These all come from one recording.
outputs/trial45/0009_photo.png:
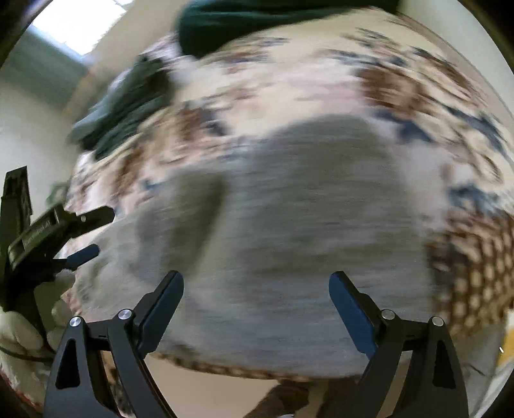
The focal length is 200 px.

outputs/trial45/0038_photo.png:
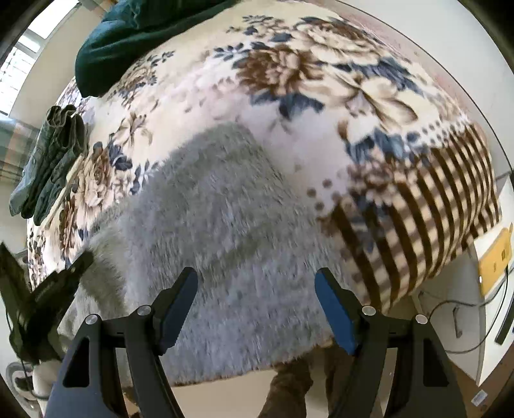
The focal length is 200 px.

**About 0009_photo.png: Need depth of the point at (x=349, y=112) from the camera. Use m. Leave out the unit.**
0.263

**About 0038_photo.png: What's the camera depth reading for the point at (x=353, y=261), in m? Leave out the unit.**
0.209

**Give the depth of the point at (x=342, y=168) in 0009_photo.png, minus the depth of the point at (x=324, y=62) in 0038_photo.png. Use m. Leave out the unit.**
-0.071

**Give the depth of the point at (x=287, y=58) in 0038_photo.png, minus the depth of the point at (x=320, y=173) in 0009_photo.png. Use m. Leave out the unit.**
0.085

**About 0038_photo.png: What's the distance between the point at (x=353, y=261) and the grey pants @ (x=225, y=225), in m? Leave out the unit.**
0.154

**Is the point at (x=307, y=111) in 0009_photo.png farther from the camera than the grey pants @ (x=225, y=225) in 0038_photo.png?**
Yes

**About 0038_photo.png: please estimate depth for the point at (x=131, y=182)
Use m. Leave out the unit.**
0.318

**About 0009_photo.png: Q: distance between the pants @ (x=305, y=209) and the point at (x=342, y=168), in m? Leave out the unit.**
0.061

